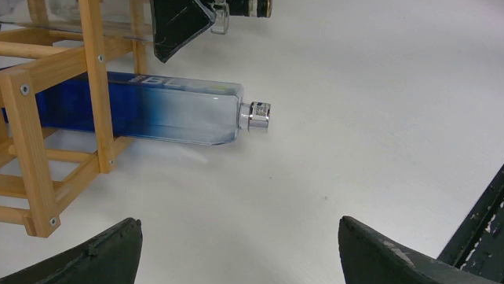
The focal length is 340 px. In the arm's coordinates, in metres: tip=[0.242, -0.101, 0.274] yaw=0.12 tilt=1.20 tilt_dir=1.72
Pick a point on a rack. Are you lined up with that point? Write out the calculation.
Rack: pixel (5, 89)
Where the gripper would land if lowered vertically: (259, 265)
Offset right in the picture ≈ -0.152 m
Offset up in the picture ≈ 0.096 m
Picture right, in the arm's axes = (cos(yaw), sin(yaw)) = (cos(0.12), sin(0.12)) = (0.993, 0.120)
Picture up, in the arm's axes = (-sin(yaw), cos(yaw)) = (-0.120, 0.993)
Move = offset right · picture right + offset up · picture up = -0.152 · (0.993, 0.120) + 0.096 · (-0.120, 0.993) = (-0.162, 0.077) m
Goal = tip + move = (0.242, -0.101) + (-0.162, 0.077) = (0.080, -0.024) m
Distance to move = √((-0.162)² + 0.077²) = 0.179 m
Lined up (within 0.02 m)? 0.179 ≥ 0.02, so no
